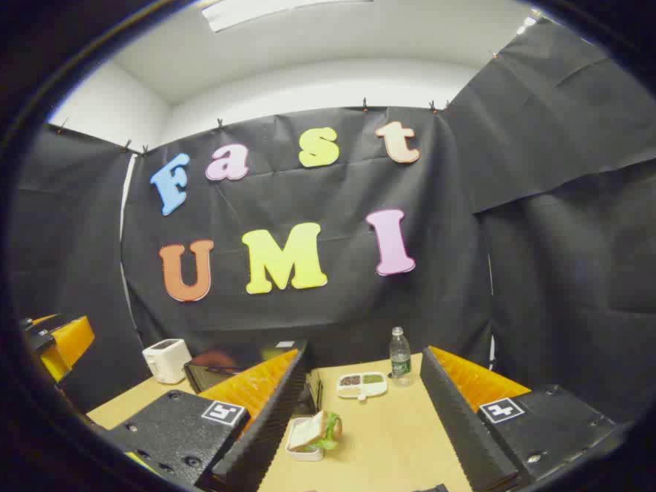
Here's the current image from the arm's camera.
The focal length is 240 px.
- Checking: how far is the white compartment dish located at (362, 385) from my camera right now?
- 64.1 cm.
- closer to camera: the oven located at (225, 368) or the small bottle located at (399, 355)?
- The oven.
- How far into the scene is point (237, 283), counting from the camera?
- 99.9 cm.
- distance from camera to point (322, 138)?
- 106.1 cm.
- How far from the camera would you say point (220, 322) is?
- 97.6 cm.
